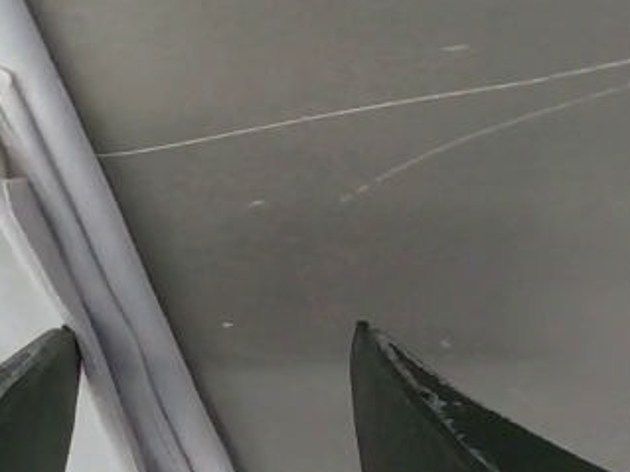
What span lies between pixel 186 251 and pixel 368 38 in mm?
54

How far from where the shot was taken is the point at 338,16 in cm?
14.1

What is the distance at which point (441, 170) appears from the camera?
155 mm

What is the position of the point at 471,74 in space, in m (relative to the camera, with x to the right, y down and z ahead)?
(0.029, -0.030, 0.148)

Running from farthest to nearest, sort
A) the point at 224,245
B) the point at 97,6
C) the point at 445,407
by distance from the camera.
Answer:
the point at 224,245 → the point at 97,6 → the point at 445,407

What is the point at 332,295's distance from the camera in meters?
0.164

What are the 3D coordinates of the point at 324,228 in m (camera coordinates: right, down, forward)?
(0.002, -0.002, 0.157)

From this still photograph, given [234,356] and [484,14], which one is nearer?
[484,14]

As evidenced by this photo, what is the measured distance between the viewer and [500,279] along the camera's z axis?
0.167 meters

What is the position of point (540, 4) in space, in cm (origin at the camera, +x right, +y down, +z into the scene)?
(4.0, -4.2, 14.4)

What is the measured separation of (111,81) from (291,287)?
55 mm

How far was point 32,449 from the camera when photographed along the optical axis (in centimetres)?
10.8

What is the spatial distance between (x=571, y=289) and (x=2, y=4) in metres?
0.126

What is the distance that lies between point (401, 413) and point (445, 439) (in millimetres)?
15

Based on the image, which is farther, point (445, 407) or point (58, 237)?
point (58, 237)

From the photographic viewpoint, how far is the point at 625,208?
0.536ft

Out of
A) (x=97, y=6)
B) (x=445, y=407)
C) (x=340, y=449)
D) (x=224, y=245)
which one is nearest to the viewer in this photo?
(x=445, y=407)

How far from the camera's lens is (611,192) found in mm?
162

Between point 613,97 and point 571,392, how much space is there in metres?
0.068

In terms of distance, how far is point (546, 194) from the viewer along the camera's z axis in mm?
160

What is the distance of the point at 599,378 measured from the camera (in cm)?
18.0

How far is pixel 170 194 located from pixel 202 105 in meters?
0.019

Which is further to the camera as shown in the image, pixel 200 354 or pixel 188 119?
pixel 200 354
